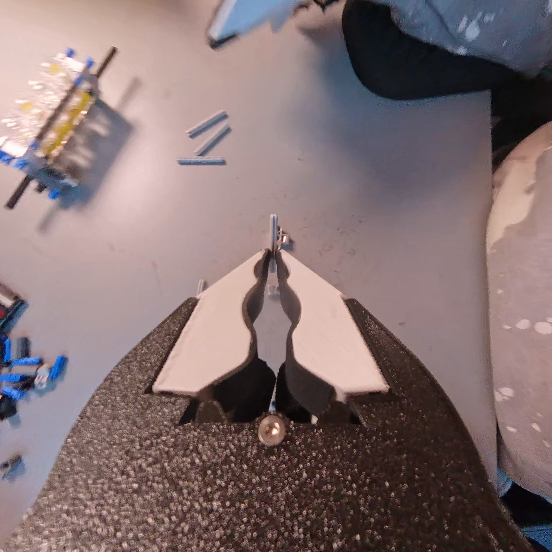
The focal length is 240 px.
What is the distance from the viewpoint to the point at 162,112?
0.214m

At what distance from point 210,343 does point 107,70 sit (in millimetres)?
274

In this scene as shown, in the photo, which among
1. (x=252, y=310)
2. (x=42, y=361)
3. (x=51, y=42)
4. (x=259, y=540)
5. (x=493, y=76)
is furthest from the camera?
(x=493, y=76)

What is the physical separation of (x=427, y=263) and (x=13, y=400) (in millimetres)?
355

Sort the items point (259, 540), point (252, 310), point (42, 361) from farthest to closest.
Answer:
point (42, 361)
point (252, 310)
point (259, 540)

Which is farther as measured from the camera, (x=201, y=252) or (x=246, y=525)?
(x=201, y=252)

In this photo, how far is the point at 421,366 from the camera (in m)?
0.071

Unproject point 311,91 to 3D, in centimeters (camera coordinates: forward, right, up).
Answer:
(23.0, 3.3, 17.6)

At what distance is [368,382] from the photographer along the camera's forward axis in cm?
6.6

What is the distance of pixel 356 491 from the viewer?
0.043 metres

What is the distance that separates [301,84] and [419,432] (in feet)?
0.914

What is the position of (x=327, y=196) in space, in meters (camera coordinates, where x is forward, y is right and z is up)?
(0.221, 0.047, 0.073)

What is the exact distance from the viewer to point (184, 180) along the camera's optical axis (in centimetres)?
21.0

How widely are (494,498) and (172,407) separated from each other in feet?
0.231

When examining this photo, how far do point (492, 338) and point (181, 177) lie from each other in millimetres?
294

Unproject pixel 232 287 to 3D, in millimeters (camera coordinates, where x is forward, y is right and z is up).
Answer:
(102, -19, -5)

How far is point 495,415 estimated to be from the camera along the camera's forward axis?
0.212 metres

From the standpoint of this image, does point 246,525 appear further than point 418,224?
No

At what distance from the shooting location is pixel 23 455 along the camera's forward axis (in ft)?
0.580

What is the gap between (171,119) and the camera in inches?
8.42

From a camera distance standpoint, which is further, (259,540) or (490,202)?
(490,202)

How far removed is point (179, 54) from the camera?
0.220 metres

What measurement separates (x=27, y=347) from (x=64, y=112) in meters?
0.178
